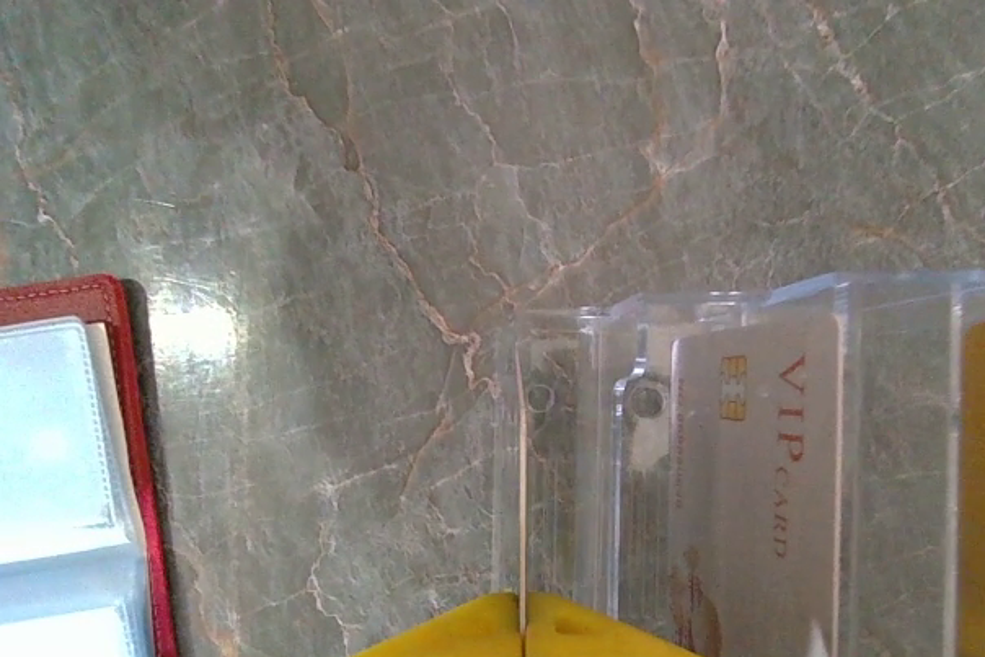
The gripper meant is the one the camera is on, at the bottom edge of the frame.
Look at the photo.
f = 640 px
1. the move, not forward, that aims the claw at the pale VIP card at (759, 491) in cm?
right 3.7 cm and up 1.3 cm
